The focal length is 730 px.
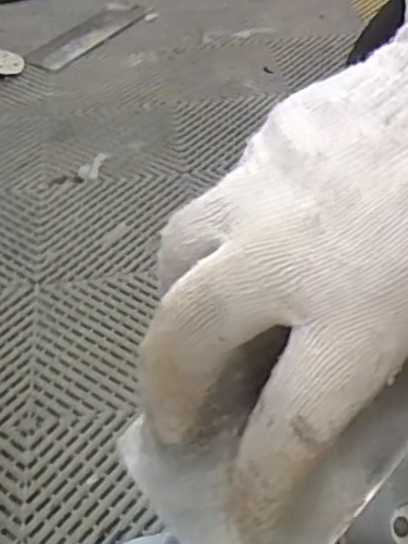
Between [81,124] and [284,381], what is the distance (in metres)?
0.958

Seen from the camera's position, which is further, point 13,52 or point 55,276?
point 13,52

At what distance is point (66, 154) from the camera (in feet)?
3.413

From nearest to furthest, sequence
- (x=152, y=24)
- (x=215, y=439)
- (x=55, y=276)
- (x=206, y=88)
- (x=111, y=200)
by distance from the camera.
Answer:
(x=215, y=439)
(x=55, y=276)
(x=111, y=200)
(x=206, y=88)
(x=152, y=24)

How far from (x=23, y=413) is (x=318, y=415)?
0.577 m

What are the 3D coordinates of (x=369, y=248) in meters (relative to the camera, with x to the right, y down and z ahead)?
(0.045, -0.006, 0.197)

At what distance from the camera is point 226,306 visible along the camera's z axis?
7.99 inches

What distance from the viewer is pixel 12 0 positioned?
53.90 inches

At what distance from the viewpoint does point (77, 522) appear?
2.131 feet

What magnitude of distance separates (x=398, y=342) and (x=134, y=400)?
1.845 feet

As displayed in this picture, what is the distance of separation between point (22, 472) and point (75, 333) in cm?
16.8

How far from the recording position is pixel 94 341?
795mm

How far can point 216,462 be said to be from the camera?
0.247m

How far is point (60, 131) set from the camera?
1.095m

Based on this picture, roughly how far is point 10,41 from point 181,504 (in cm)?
116.3

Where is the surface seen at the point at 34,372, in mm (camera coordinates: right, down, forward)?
(-172, 102, 768)

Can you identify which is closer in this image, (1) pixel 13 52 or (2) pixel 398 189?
(2) pixel 398 189

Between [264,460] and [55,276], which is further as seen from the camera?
[55,276]

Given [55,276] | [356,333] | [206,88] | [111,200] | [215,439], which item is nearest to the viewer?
[356,333]

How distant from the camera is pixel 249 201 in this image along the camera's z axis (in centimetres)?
21.7

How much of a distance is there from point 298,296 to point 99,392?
571 millimetres

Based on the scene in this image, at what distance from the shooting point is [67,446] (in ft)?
2.295

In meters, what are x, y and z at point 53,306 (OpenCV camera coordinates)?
(-0.167, 0.038, 0.836)
